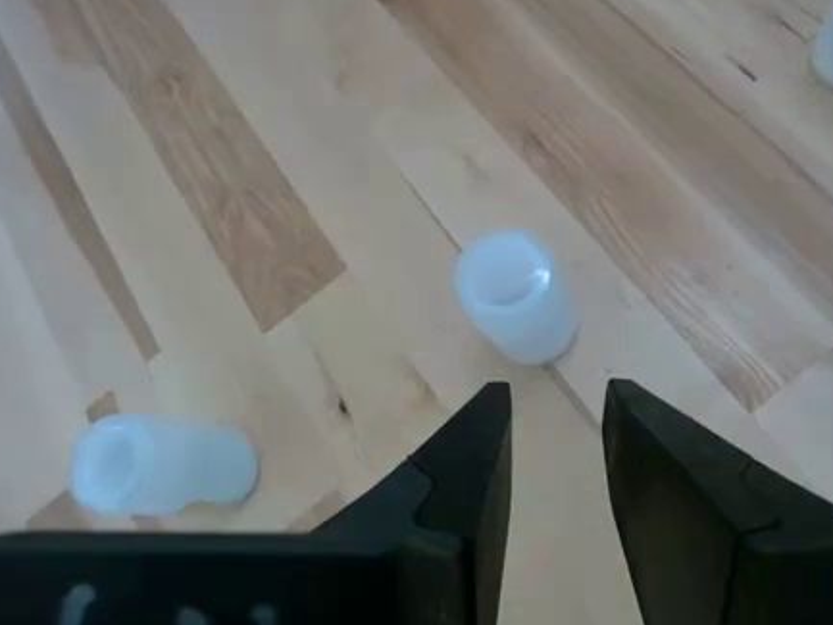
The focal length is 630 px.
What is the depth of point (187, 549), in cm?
3.5
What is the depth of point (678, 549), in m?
0.072
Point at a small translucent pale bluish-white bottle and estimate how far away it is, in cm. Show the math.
Pixel: (512, 289)
Opposite edges: (474, 321), (561, 275)
Apparent size = √((561 - 474)² + (321 - 275)²) = 98 px
Physical size ≈ 3.0 cm
Depth = focal length × physical size / apparent size = 630 × 3.0 / 98 = 19.3 cm
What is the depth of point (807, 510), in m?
0.062
